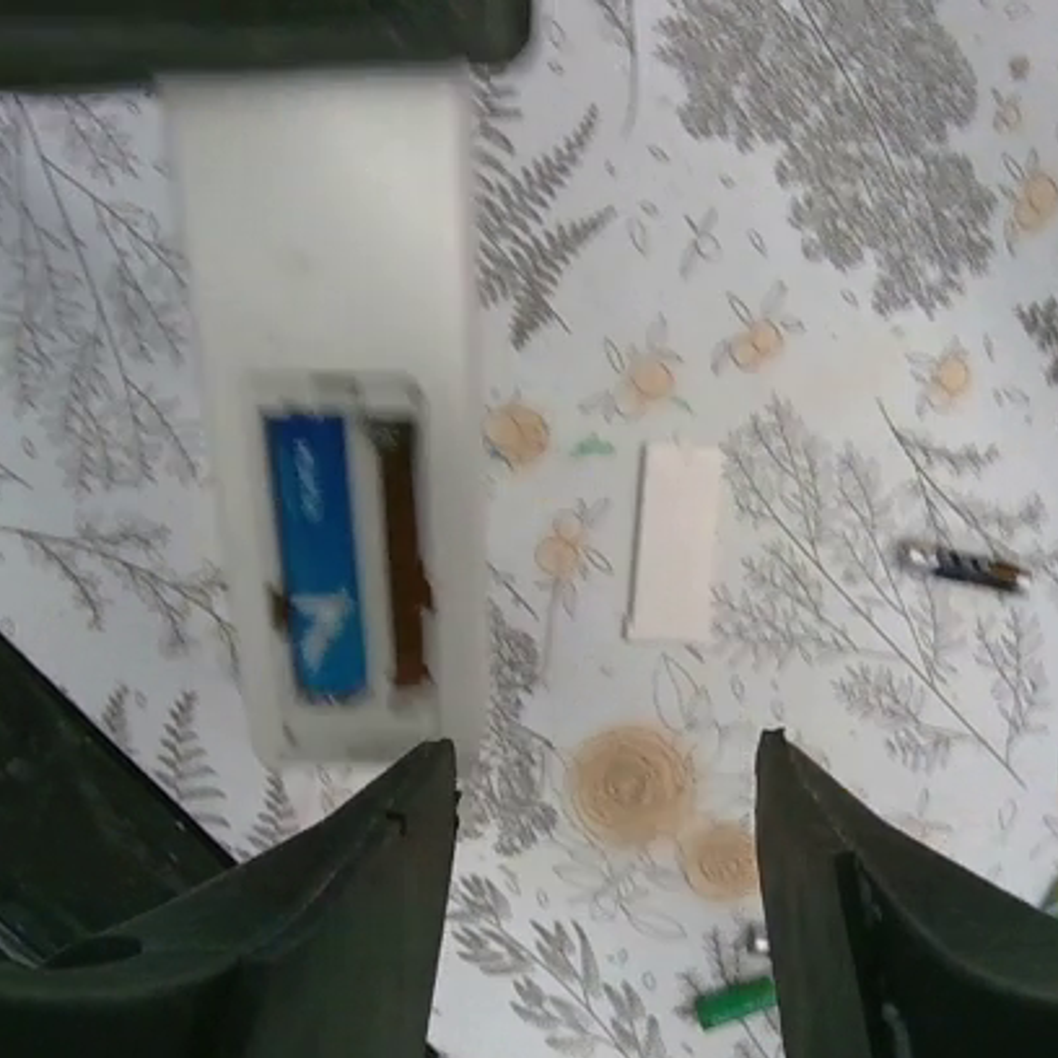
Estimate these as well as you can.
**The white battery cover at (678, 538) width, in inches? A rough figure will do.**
1in.

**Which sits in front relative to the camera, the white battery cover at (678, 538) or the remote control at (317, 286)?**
The remote control.

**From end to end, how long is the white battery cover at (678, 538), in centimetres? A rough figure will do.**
6cm.

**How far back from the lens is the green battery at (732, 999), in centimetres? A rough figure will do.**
34cm.

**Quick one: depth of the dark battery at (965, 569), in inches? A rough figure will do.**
13in.

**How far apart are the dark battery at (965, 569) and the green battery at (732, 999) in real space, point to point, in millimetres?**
160mm.

